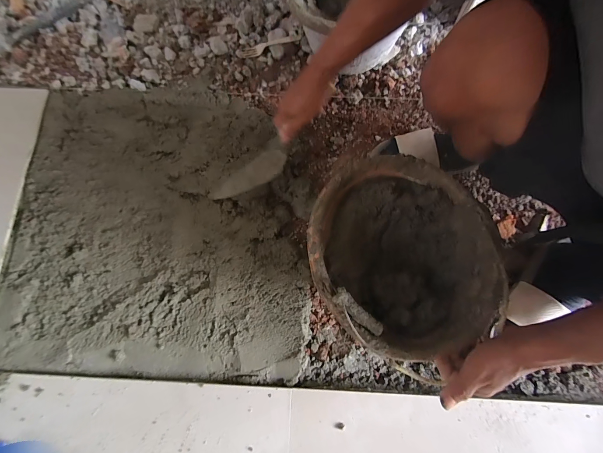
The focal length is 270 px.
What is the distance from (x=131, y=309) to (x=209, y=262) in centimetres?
16.9

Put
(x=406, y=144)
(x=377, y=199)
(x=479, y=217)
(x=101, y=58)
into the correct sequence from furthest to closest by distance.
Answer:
(x=101, y=58), (x=406, y=144), (x=377, y=199), (x=479, y=217)

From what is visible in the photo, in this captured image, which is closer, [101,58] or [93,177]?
[93,177]

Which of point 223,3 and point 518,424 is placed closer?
point 518,424

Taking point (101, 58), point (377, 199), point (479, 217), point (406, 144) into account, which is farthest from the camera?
point (101, 58)

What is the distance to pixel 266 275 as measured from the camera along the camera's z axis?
550mm

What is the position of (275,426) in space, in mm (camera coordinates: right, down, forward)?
(-46, 351, 481)

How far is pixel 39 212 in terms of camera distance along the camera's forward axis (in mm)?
574

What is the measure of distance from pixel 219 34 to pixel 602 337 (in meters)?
0.887

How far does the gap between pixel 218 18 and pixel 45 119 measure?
47.3 cm

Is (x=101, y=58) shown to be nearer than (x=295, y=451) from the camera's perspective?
No

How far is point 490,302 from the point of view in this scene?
1.178 ft

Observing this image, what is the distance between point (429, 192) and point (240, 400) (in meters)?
0.478

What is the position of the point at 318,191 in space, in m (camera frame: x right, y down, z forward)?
(0.038, -0.078, 0.611)

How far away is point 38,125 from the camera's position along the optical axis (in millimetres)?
630

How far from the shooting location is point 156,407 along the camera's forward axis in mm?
488

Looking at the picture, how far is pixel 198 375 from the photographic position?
0.518m

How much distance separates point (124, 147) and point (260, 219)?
0.343 meters

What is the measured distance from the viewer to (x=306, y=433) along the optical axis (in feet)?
1.569

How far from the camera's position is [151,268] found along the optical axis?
0.549 m

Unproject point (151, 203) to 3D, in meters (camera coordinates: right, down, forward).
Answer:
(-0.316, -0.048, 0.576)

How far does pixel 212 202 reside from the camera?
1.895ft

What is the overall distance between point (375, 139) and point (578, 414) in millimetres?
638
